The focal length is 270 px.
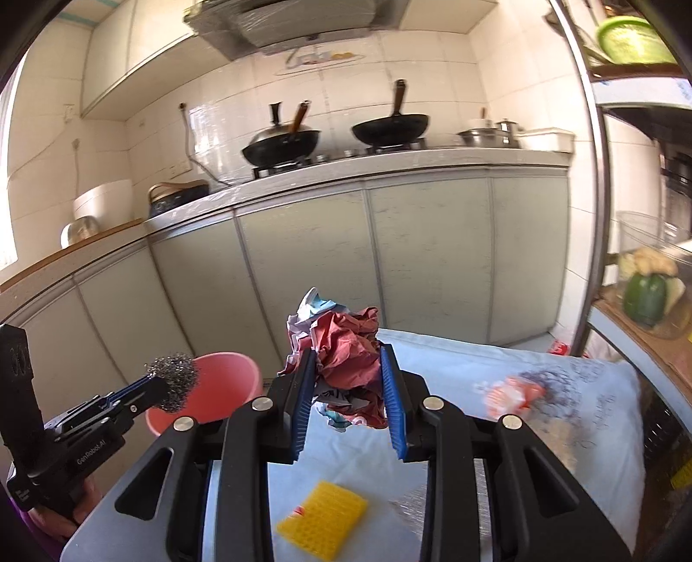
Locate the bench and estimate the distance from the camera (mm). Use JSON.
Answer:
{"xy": [454, 372], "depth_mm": 337}

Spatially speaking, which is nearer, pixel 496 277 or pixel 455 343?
pixel 455 343

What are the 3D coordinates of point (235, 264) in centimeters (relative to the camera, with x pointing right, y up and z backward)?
(-36.7, 6.6, -81.8)

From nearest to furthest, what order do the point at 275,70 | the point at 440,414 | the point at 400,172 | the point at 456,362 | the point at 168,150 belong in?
the point at 440,414, the point at 456,362, the point at 400,172, the point at 275,70, the point at 168,150

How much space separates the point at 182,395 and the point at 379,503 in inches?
8.29

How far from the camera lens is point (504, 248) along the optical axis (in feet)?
2.59

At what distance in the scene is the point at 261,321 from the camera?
2.951 ft

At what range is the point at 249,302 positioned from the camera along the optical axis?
871mm

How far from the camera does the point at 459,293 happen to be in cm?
85.7

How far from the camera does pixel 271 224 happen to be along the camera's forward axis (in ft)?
2.52

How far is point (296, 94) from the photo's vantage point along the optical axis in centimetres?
107.4

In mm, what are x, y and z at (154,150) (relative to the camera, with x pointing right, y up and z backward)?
(-1160, 812, -1139)

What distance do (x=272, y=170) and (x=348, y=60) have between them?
754 mm

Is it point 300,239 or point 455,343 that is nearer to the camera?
point 455,343

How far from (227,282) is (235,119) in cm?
92.3

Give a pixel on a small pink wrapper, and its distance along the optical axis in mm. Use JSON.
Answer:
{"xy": [510, 394], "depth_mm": 235}

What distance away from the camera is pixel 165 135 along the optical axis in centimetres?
111.2

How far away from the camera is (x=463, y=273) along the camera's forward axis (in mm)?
827

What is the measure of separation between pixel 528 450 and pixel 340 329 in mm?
96

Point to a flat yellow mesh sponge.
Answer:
[322,519]
